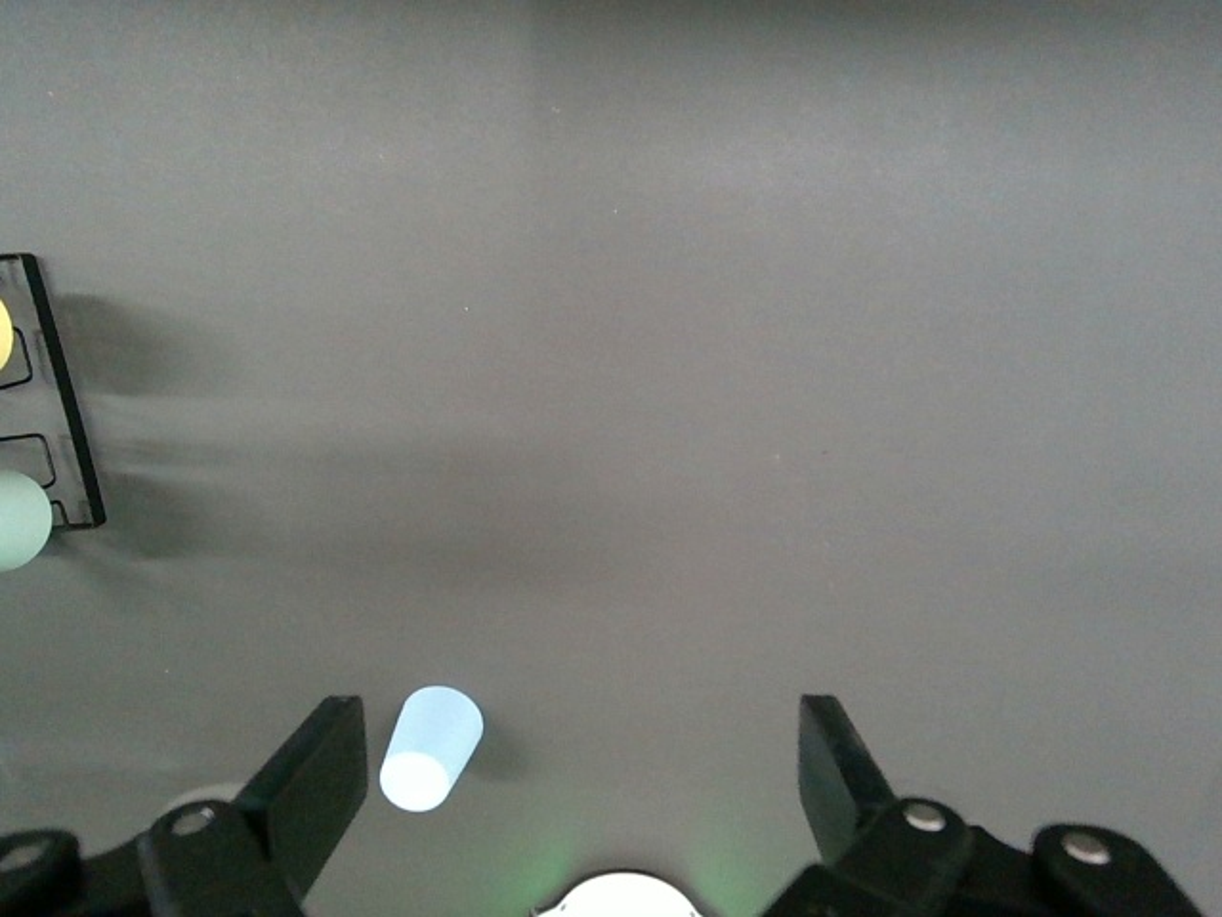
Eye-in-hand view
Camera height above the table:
22.6 inches
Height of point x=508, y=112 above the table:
0.0 inches
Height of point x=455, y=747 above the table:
2.1 inches
